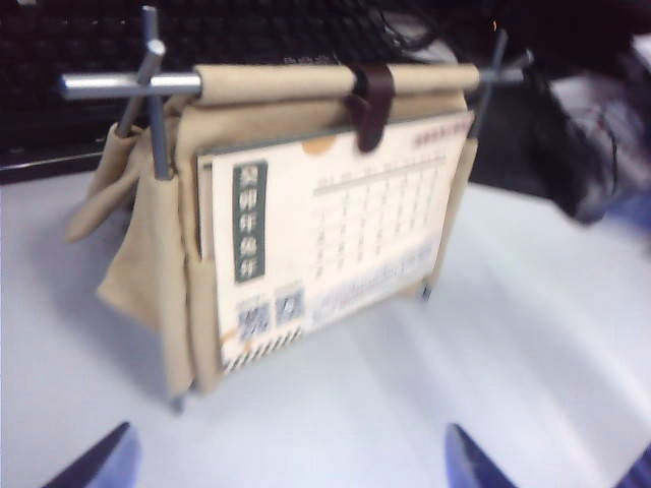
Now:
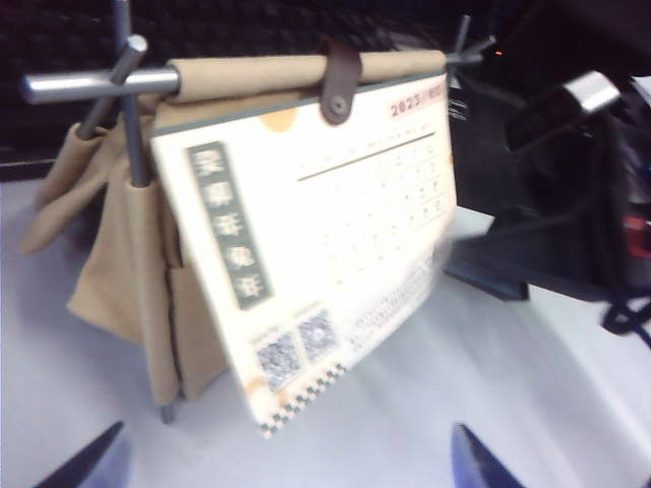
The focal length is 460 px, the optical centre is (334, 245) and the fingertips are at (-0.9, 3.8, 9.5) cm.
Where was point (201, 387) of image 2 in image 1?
[213, 372]
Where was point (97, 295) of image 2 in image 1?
[123, 281]
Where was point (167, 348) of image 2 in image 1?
[181, 330]
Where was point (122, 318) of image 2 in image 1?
[144, 302]
